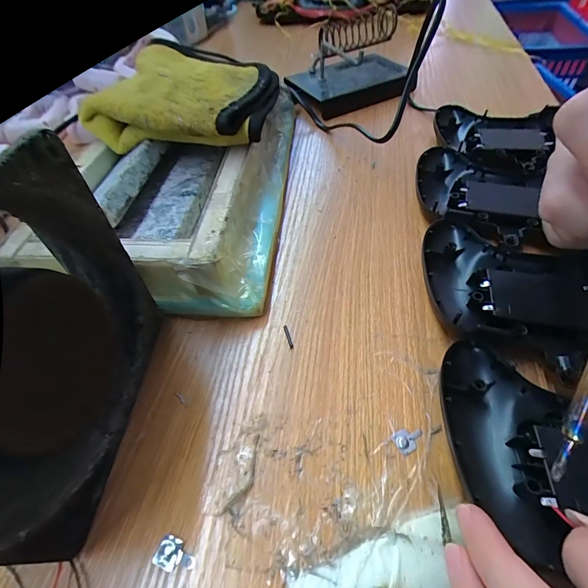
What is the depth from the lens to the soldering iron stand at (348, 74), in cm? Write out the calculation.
Edge pixels: (393, 4), (323, 119)
Physical size across the view ≈ 15.4 cm
Apparent size = √((393 − 323)² + (119 − 4)²) = 135 px
Focal length ≈ 330 px
Depth = focal length × physical size / apparent size = 330 × 15.4 / 135 = 37.6 cm
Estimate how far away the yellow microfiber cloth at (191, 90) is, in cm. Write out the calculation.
Edge pixels: (81, 102), (280, 87)
Physical size across the view ≈ 17.1 cm
Apparent size = √((280 − 81)² + (102 − 87)²) = 200 px
Depth = focal length × physical size / apparent size = 330 × 17.1 / 200 = 28.2 cm
